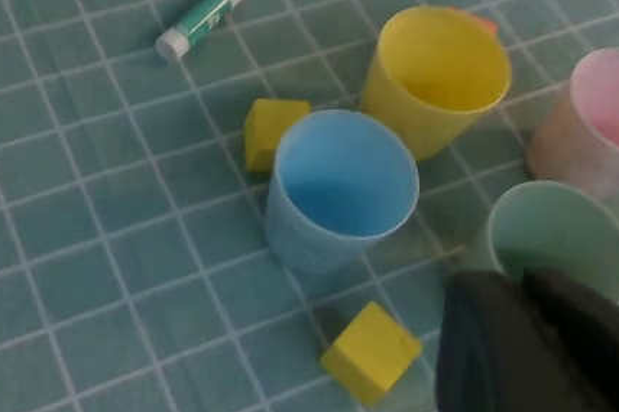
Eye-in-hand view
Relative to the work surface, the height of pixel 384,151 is 0.07 metres.
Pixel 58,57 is 0.00 metres above the work surface.
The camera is 0.49 metres above the work surface.
